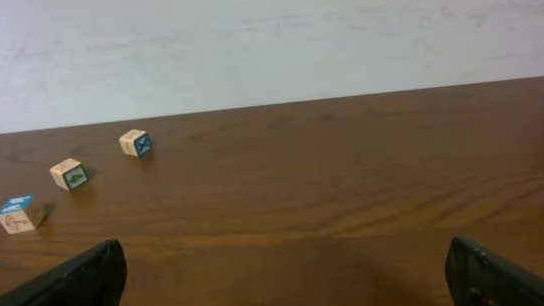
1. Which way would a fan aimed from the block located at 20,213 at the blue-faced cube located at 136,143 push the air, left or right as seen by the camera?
right
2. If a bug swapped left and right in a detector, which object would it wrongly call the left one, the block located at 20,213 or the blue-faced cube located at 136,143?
the blue-faced cube
